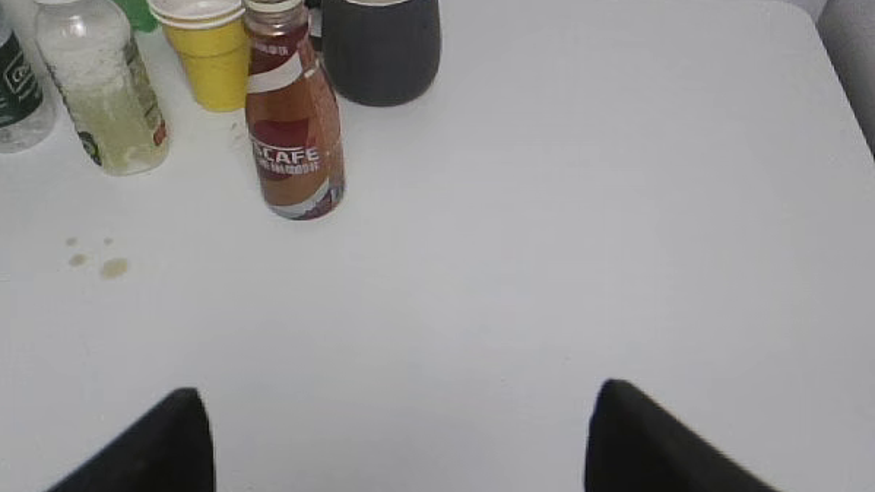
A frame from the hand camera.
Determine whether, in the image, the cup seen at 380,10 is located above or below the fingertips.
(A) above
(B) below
A
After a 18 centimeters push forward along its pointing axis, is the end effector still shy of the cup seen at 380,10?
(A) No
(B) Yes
B
